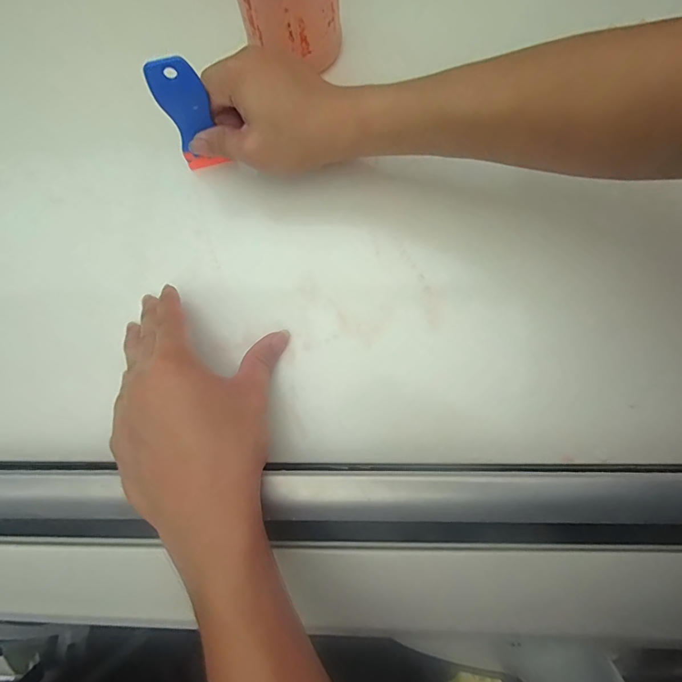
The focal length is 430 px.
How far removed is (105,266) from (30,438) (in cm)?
44.1

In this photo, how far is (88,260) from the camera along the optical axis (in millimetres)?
1048

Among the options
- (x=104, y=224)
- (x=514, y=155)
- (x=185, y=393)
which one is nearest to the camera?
(x=185, y=393)

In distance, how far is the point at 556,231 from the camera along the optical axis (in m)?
0.368

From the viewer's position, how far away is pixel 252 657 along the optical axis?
21.2 cm

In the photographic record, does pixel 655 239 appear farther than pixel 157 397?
Yes

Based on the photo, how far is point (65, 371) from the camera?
937 mm

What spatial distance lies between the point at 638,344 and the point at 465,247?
165 millimetres

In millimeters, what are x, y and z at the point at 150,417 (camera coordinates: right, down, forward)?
(-110, 45, 249)

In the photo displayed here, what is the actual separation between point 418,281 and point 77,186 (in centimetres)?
112.8

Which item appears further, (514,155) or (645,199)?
(645,199)

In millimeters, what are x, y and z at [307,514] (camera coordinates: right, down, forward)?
(-21, 111, 274)

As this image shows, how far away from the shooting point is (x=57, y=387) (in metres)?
0.917

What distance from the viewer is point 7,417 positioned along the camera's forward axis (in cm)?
81.6

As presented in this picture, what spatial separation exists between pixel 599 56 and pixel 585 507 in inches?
10.31

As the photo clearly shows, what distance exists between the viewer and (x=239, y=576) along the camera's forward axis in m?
0.217

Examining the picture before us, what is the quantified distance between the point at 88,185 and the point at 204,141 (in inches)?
38.75

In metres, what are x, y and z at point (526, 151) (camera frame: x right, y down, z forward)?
(0.120, -0.122, 0.276)

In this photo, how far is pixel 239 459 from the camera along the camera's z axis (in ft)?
0.793

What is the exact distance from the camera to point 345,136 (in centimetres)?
30.1

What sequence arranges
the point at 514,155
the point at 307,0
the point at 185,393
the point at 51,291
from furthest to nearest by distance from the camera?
the point at 51,291 → the point at 307,0 → the point at 514,155 → the point at 185,393

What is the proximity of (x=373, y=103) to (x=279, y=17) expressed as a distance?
12.5cm

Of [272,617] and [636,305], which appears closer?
[272,617]
